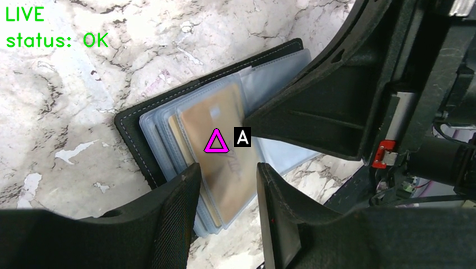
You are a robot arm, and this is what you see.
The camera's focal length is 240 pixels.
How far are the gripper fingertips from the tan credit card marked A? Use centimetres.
2.3 cm
